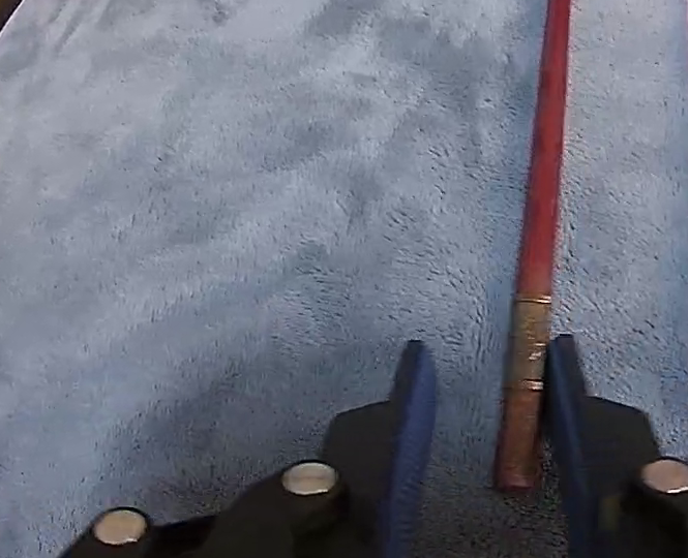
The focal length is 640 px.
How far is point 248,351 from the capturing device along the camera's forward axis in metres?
0.136

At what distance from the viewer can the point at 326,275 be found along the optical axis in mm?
139

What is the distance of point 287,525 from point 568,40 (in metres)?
0.140

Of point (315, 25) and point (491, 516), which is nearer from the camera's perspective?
point (491, 516)

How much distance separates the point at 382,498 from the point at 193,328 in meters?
0.073

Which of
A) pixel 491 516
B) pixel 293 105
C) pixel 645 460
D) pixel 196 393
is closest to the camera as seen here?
pixel 645 460

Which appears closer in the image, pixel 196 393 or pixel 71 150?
pixel 196 393

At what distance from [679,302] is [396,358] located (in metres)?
0.061

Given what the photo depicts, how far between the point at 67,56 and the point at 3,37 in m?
0.042

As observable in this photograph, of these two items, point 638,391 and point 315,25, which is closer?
point 638,391

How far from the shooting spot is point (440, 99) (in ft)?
0.500

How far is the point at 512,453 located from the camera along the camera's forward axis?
4.62 inches

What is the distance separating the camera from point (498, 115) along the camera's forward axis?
0.484 ft

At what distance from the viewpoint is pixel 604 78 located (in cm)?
14.6

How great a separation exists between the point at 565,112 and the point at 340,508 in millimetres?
111

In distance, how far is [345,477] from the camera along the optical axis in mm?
85

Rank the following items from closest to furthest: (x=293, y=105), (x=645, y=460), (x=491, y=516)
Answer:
(x=645, y=460) → (x=491, y=516) → (x=293, y=105)

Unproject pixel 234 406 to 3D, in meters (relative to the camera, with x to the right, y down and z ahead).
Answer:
(-0.024, 0.027, 0.132)

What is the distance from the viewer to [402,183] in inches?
5.70

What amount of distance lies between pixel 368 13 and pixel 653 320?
113 mm

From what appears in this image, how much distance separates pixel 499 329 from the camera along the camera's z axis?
0.419 feet

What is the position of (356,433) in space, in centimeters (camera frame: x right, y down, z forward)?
(0.1, 2.3, 9.4)

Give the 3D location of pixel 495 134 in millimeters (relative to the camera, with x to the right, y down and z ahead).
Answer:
(36, -34, 146)
